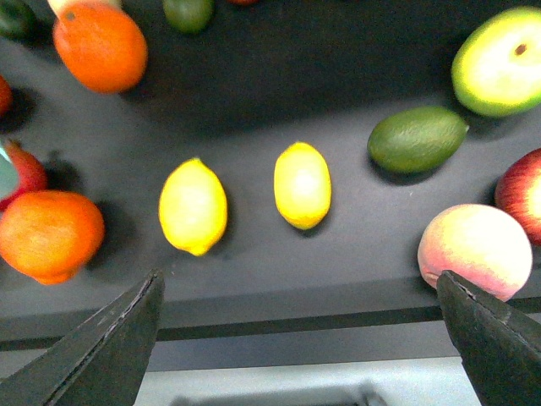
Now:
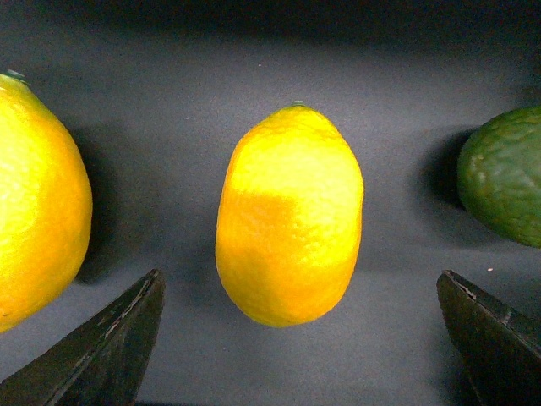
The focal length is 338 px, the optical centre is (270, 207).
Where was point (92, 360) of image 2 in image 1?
on the gripper
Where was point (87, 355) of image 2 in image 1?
on the gripper
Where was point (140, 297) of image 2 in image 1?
on the gripper
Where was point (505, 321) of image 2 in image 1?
on the gripper
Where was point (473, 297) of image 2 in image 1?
on the gripper
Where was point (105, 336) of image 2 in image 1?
on the gripper
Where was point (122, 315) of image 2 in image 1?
on the gripper
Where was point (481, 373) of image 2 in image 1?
on the gripper
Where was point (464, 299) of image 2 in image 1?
on the gripper
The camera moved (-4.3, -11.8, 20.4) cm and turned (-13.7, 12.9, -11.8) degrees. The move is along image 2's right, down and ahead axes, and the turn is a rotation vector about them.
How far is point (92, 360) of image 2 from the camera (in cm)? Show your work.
In image 1: it moves with the camera, so can't triangulate
Depth by eye ≈ 6.6 cm
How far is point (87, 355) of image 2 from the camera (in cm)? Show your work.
In image 1: it moves with the camera, so can't triangulate
Depth by eye ≈ 6.6 cm
